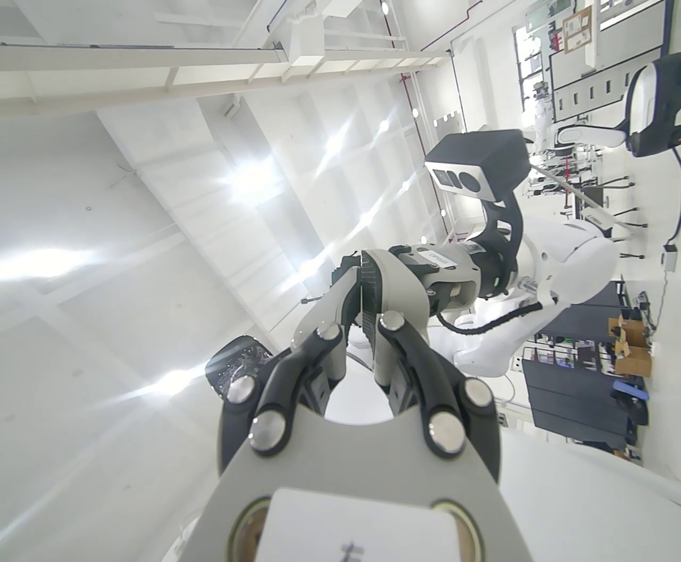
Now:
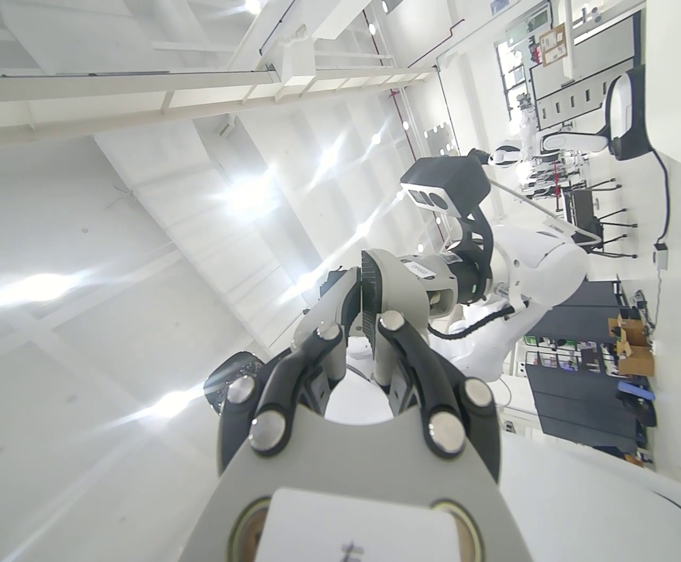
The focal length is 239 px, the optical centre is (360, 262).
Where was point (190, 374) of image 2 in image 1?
[192, 355]
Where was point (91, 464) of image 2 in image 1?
[94, 437]
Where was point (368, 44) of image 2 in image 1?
[380, 24]
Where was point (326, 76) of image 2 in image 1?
[336, 57]
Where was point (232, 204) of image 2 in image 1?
[235, 188]
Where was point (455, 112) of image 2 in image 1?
[467, 100]
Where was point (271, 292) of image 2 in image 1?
[273, 278]
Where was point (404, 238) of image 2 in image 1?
[407, 230]
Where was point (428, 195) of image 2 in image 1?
[457, 175]
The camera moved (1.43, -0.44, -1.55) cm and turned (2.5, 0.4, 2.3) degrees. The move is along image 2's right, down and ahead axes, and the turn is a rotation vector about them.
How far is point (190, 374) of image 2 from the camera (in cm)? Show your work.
In image 1: (192, 355)
Lens distortion: small
Corrected for the turn = (192, 355) rotated by (-2.5, -0.4, -2.3) degrees = (190, 375)
Disparity in y = 375 − 374 = 1 px, too small to triangulate
Estimated depth ≈ 263.4 cm
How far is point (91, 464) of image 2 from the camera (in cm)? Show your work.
In image 1: (94, 437)
Lens distortion: small
Corrected for the turn = (94, 437) rotated by (-2.5, -0.4, -2.3) degrees = (89, 466)
Disparity in x = 89 − 91 = -2 px, too small to triangulate
Estimated depth ≈ 196.3 cm
